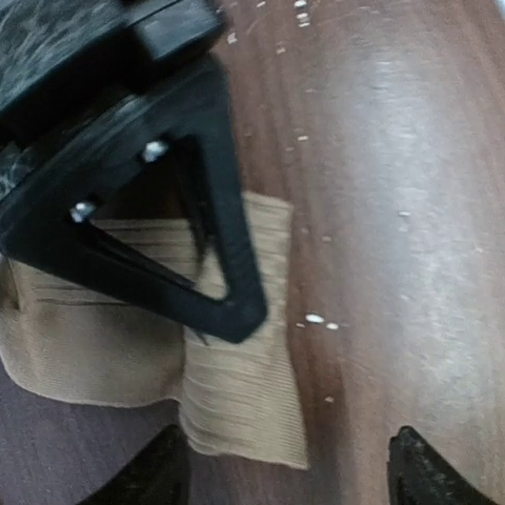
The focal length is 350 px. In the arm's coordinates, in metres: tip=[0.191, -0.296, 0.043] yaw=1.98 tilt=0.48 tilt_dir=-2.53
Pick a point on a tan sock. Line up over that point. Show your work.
Tan sock: at (239, 395)
Spot straight below the gripper: (297, 410)
Gap right in the picture ≈ -0.021 m
Gap up in the picture ≈ 0.007 m
Picture right, in the arm's axes = (cos(yaw), sin(yaw)) = (cos(1.98), sin(1.98)) = (-0.398, 0.917)
Picture up, in the arm's axes = (-sin(yaw), cos(yaw)) = (-0.917, -0.398)
Move = gap right × picture right + gap up × picture up = -0.021 × (-0.398, 0.917) + 0.007 × (-0.917, -0.398) = (0.002, -0.022) m
Goal = tip + move = (0.191, -0.296) + (0.002, -0.022) = (0.193, -0.318) m
Distance to move = √(0.002² + (-0.022)²) = 0.022 m
Lined up before the move (within 0.02 m)? 0.022 ≥ 0.02, so no
